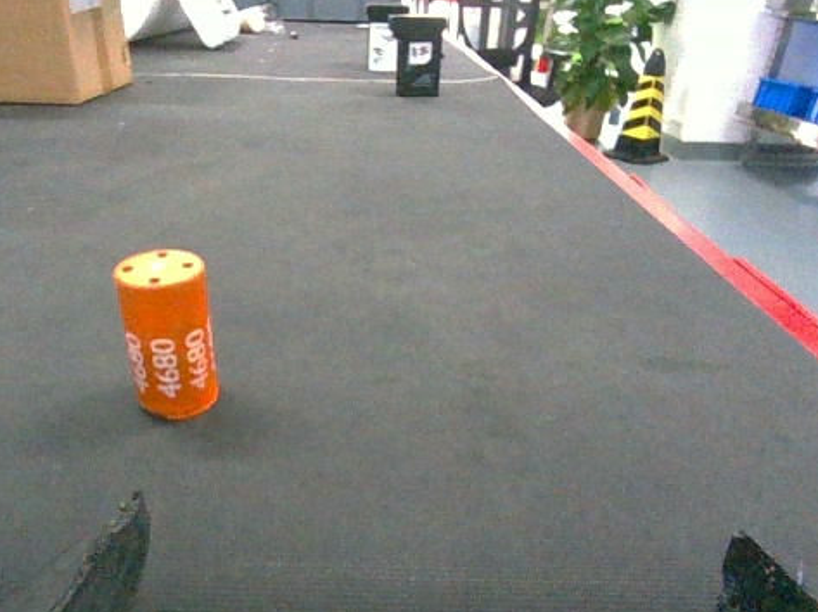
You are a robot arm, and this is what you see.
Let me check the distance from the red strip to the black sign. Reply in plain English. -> About 84.2 cm.
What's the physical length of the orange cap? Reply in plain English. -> Estimated 9.1 cm.
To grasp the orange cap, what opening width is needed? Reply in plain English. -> The orange cap: about 4.3 cm.
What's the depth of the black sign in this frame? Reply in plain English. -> It's roughly 122.2 cm from the lens.
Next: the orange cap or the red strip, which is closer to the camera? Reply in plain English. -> The orange cap is closer.
